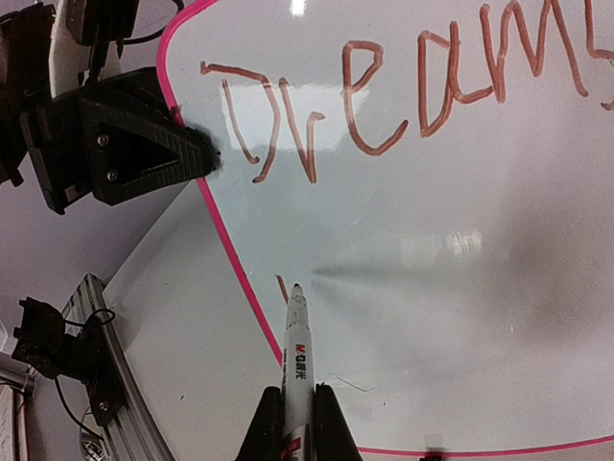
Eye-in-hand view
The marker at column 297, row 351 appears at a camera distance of 0.10 m.
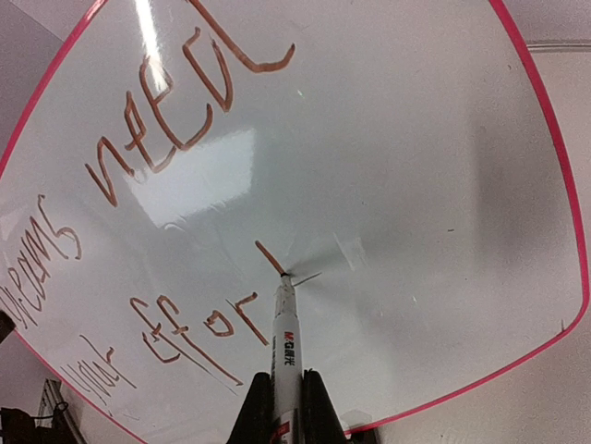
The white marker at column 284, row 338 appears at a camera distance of 0.10 m.
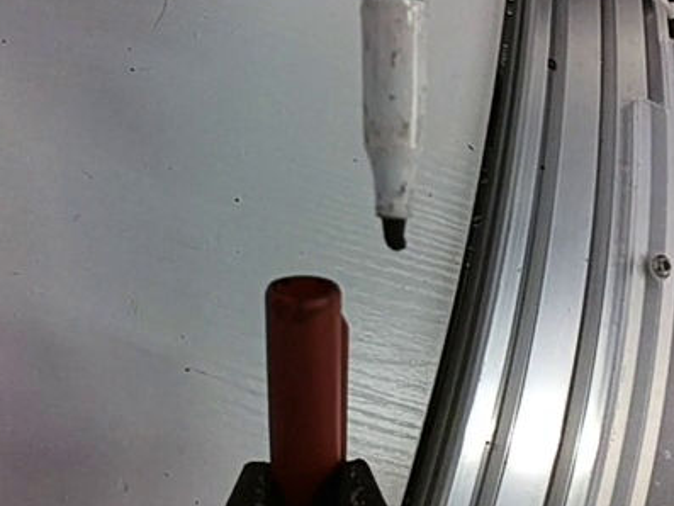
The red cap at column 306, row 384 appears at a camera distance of 0.08 m.
